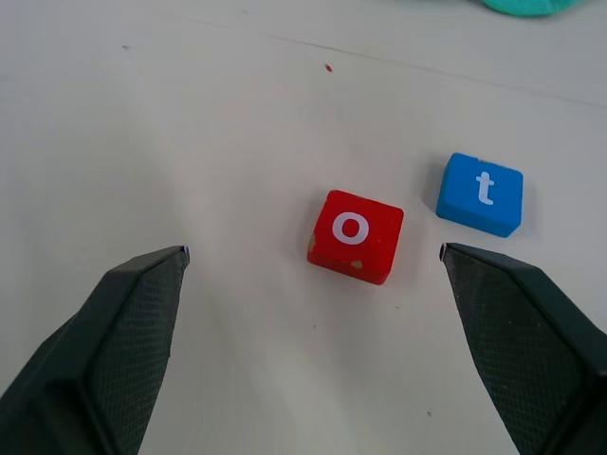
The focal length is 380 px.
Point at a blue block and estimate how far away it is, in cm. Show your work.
Pixel: (481, 193)
Edges: (442, 183), (522, 207)
Apparent span = sqrt((522 - 442)**2 + (207 - 183)**2) = 84 px
Actual span ~ 3.3 cm
Depth = focal length * actual span / apparent span = 380 * 3.3 / 84 = 14.9 cm
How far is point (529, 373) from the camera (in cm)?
6.7
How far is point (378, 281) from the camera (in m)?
0.137
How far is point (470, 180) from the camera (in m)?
0.156
